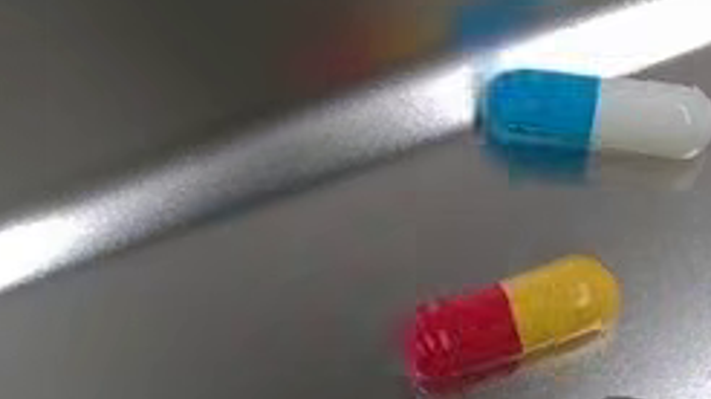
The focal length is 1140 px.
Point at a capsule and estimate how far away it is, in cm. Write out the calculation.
Location: (562, 302)
Edges: (406, 355), (617, 284)
Span in the image = √((617 - 406)² + (355 - 284)²) = 223 px
Physical span ≈ 2.1 cm
Depth = focal length · physical span / span in the image = 1140 · 2.1 / 223 = 10.7 cm
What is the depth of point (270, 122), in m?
0.113
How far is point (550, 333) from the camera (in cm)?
10.7
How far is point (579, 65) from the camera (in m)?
0.117
